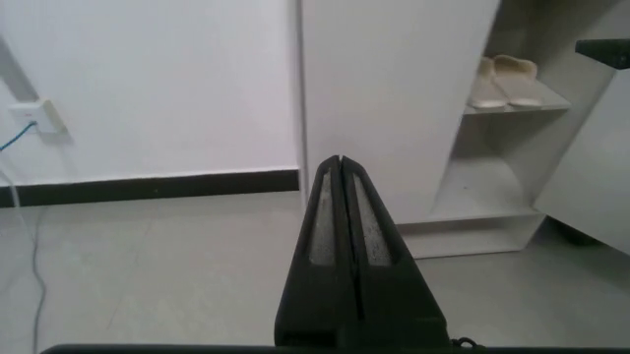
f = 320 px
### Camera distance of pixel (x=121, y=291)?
The depth is 65 cm.

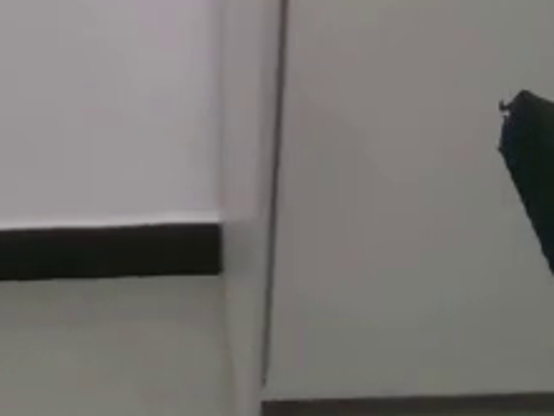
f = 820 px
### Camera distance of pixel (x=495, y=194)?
The depth is 49 cm.

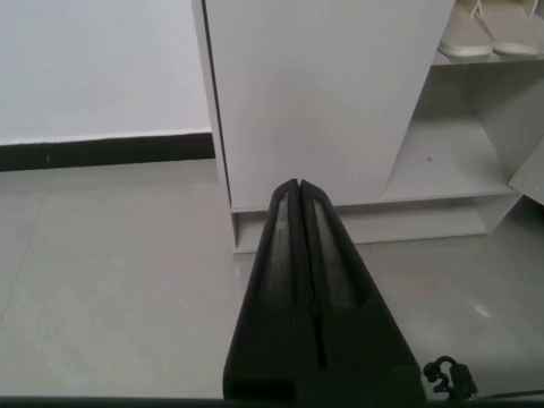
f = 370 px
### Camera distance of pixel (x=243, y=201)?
The depth is 53 cm.

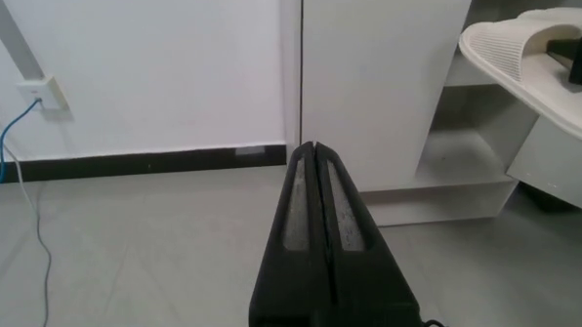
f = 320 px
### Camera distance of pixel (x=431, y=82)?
The depth is 50 cm.

